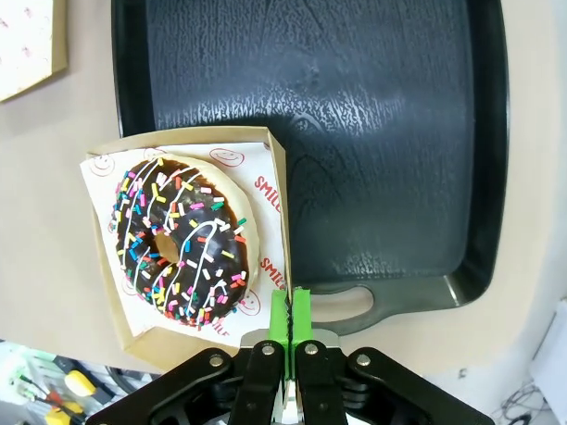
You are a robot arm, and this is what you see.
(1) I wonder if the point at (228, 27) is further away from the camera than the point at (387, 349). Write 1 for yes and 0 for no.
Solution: 0
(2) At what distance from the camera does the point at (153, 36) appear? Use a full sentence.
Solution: The point at (153, 36) is at a depth of 225 mm.
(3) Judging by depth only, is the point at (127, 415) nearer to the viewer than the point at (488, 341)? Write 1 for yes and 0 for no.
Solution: 1
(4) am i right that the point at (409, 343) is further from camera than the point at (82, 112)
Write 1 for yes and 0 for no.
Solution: 1
